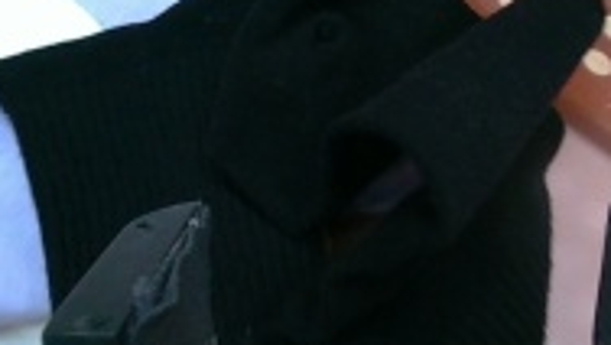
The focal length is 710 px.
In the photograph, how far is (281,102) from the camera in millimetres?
188

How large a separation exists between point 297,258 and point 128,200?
0.05 metres

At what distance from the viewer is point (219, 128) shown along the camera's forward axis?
188 millimetres

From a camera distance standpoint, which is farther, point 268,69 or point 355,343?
point 268,69

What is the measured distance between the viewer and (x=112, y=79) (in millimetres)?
199

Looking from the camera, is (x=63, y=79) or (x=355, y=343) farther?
(x=63, y=79)

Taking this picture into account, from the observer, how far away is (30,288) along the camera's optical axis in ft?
0.62

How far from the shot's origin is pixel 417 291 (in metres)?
0.17

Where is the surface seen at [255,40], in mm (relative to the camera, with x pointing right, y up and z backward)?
(-13, 35, -193)

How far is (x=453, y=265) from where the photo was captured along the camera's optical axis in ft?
0.57

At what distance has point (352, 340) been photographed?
167 mm

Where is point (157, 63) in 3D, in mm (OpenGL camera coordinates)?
(-40, 30, -199)

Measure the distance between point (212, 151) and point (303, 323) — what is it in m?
0.05

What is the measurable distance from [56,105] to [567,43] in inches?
5.30

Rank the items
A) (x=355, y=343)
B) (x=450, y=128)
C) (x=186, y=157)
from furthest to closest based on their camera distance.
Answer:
(x=186, y=157) > (x=355, y=343) > (x=450, y=128)

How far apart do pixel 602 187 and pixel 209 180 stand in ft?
0.36

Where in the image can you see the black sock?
(385, 245)

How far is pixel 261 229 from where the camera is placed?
18.3cm
